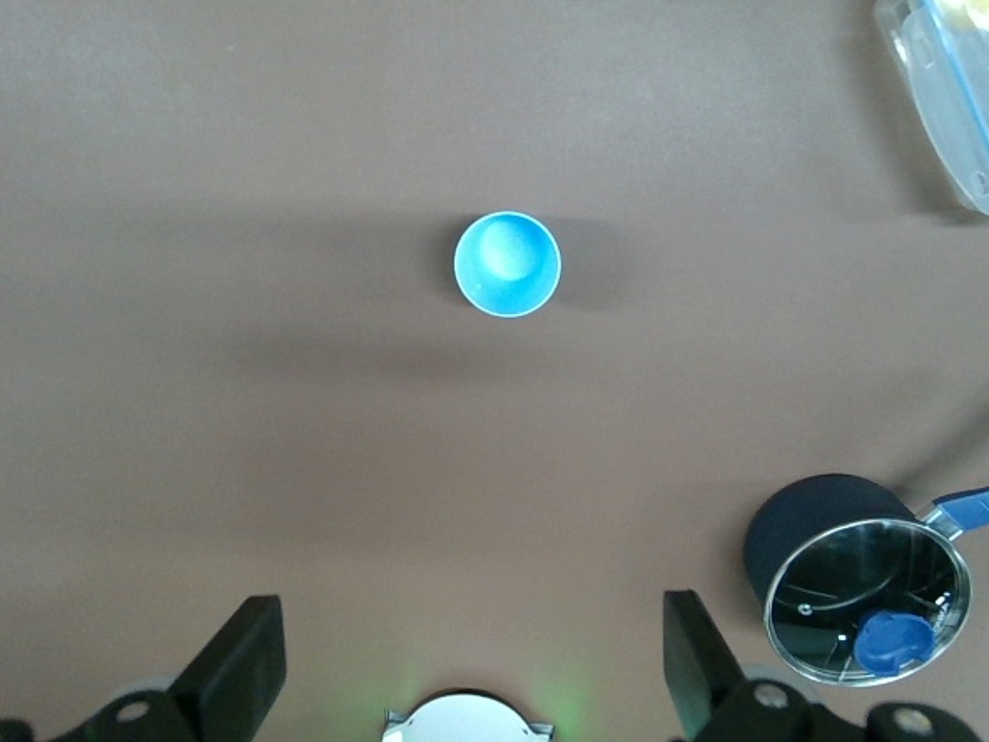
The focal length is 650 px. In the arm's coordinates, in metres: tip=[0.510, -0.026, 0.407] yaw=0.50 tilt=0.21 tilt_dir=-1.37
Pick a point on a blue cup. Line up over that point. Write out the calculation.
Blue cup: at (508, 263)
Spot straight below the gripper: (526, 305)
Error right in the image ≈ -0.016 m
Error up in the image ≈ 0.025 m
Image right, in the arm's axes = (cos(yaw), sin(yaw)) = (cos(0.50), sin(0.50)) = (0.878, 0.479)
Image up, in the arm's axes = (-sin(yaw), cos(yaw)) = (-0.479, 0.878)
Move = error right * image right + error up * image up = -0.016 * (0.878, 0.479) + 0.025 * (-0.479, 0.878) = (-0.026, 0.014) m
Goal = tip + move = (0.510, -0.026) + (-0.026, 0.014) = (0.484, -0.012) m
Distance to move = sqrt((-0.026)^2 + 0.014^2) = 0.030 m
Already lined up (within 0.02 m)? 0.030 >= 0.02, so no
